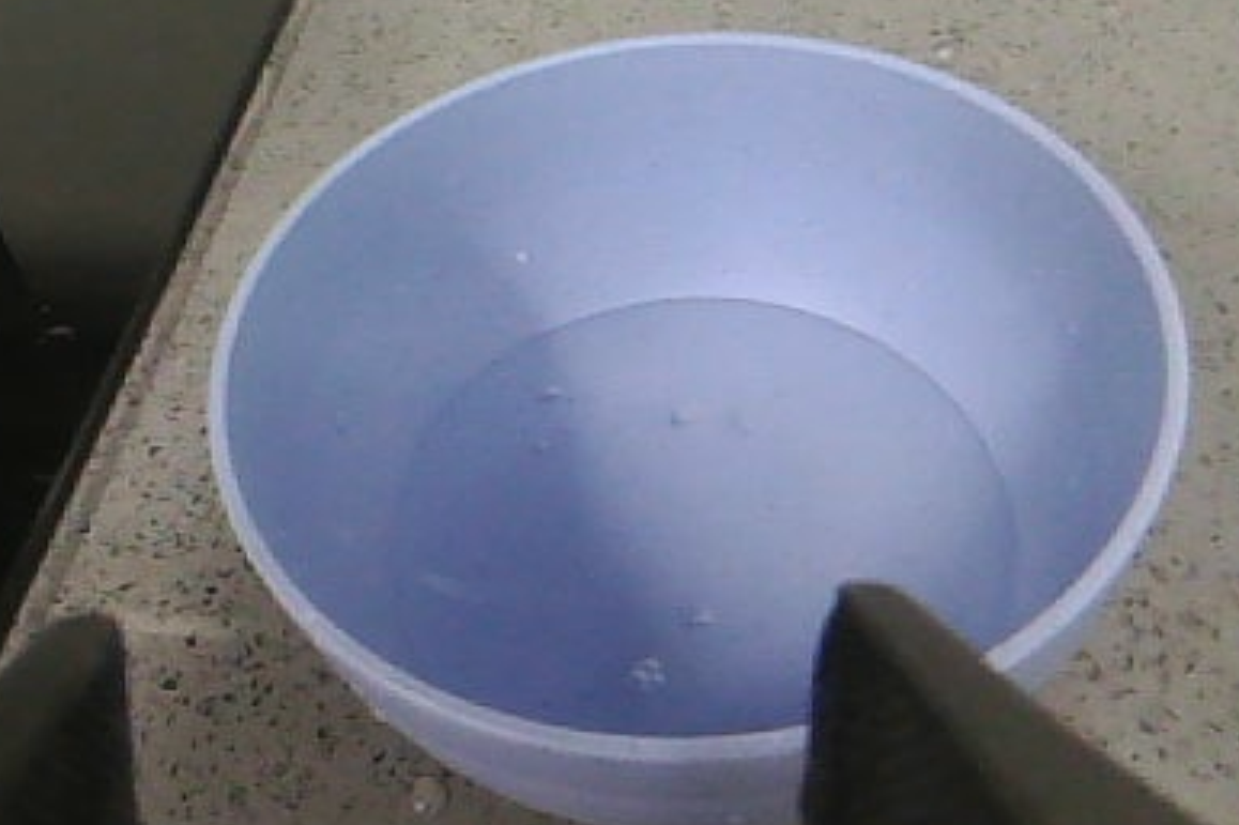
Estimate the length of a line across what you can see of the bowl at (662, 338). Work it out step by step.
Real span ~ 14.4 cm
Opposite edges: (311, 637), (1098, 177)
Span in pixels = sqrt((1098 - 311)**2 + (637 - 177)**2) = 912 px
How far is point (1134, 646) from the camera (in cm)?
27.5
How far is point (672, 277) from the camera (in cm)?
32.3
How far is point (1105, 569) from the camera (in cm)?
20.2
